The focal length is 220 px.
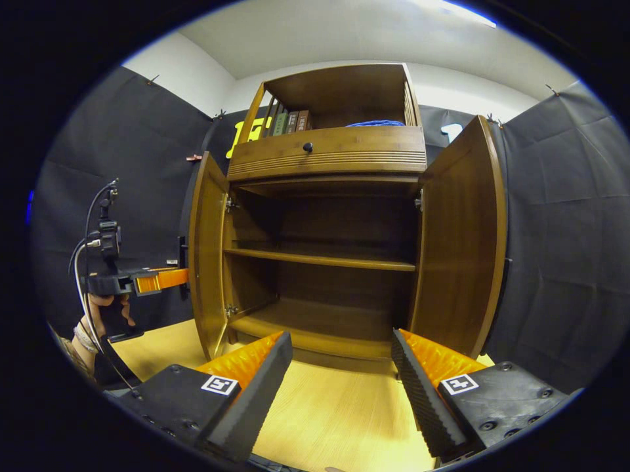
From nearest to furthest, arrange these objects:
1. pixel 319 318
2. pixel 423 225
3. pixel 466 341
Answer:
pixel 466 341 < pixel 423 225 < pixel 319 318

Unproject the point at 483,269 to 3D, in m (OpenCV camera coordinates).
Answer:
(0.161, 0.037, 0.152)

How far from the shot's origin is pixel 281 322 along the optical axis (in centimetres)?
67.3

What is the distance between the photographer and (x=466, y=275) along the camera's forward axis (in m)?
0.188

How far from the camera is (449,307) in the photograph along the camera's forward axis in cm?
22.4

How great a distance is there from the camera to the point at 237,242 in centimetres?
65.6

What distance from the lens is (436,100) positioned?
0.922m

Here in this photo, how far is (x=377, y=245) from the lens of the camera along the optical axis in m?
0.795

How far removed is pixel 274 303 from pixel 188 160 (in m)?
1.050

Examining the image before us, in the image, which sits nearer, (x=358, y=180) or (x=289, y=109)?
(x=358, y=180)

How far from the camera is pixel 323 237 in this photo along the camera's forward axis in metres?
0.864

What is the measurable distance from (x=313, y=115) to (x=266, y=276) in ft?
2.991

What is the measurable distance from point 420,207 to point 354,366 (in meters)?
0.548

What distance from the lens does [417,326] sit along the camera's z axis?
14.23 inches

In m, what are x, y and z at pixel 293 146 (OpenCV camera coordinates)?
(-0.065, -0.274, 0.520)

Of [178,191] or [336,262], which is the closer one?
[336,262]

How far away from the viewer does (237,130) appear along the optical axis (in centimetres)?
109.7

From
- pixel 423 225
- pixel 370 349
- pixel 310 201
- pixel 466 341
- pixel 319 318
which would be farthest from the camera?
pixel 310 201

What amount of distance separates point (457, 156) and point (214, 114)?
5.266 feet

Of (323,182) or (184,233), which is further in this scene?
(184,233)

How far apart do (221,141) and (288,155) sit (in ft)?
2.962

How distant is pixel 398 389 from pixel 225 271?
617 millimetres

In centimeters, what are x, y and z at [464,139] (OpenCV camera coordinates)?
(17.2, -13.4, 17.6)
